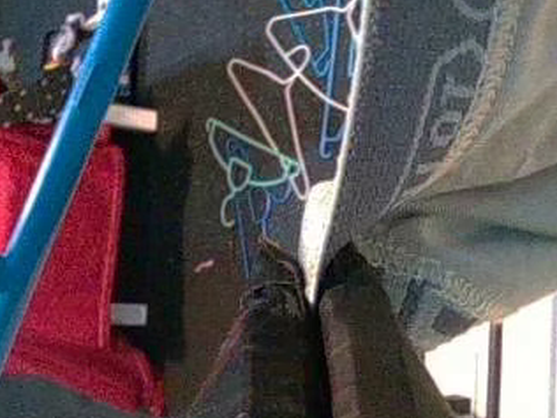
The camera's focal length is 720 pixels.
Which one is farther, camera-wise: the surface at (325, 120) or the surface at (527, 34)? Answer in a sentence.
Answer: Of the surface at (325, 120) and the surface at (527, 34), the camera is farther from the surface at (325, 120).
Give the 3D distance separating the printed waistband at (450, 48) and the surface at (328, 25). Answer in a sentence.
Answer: The printed waistband at (450, 48) and the surface at (328, 25) are 1.145 m apart.
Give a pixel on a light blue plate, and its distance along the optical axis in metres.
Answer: I don't see the light blue plate anywhere in the frame.
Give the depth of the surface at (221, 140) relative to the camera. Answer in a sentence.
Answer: The range from the camera to the surface at (221, 140) is 1.399 m.
